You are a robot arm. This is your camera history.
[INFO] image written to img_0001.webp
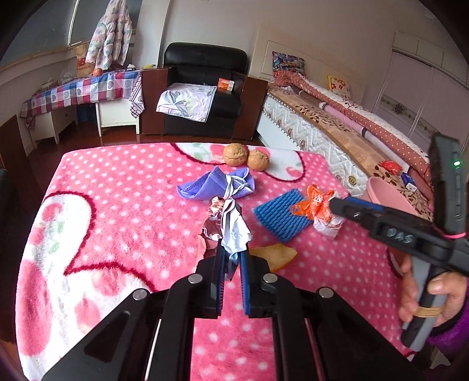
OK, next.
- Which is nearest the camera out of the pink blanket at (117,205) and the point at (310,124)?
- the pink blanket at (117,205)
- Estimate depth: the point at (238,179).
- about 9.2 inches
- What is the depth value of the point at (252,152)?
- about 11.0 inches
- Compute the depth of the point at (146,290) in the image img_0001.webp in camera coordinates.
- about 2.6 inches
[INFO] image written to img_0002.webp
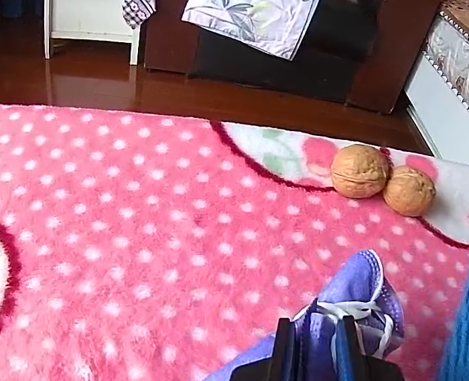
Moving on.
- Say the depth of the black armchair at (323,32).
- about 48.7 inches
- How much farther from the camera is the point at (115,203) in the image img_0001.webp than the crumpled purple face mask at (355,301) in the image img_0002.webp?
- 1.6 inches
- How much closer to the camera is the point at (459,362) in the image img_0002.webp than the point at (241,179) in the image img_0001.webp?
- 2.6 inches
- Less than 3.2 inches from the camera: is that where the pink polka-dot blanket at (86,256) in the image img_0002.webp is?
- no
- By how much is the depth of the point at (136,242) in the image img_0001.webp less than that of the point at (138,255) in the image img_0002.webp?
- 2.1 inches
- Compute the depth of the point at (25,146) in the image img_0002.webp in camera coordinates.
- about 10.0 inches
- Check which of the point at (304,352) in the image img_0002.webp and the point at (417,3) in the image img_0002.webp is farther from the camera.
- the point at (417,3) in the image img_0002.webp
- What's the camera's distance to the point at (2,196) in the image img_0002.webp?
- about 8.8 inches
